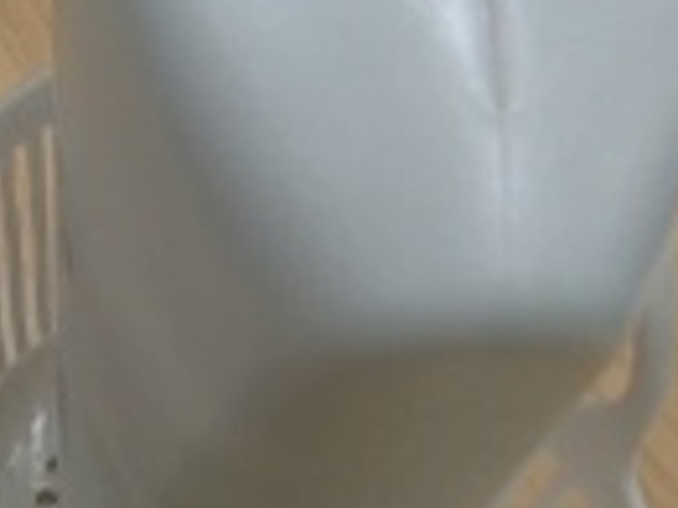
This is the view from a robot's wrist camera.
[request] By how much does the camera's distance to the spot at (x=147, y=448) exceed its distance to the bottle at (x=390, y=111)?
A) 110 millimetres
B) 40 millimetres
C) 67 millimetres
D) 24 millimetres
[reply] B)
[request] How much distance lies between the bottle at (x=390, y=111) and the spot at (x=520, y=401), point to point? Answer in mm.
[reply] 23 millimetres
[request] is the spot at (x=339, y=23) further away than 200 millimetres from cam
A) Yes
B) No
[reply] B)
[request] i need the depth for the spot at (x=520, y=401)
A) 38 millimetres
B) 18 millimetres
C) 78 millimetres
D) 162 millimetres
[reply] C)
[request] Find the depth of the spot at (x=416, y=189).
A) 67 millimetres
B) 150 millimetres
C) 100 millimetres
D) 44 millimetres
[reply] A)
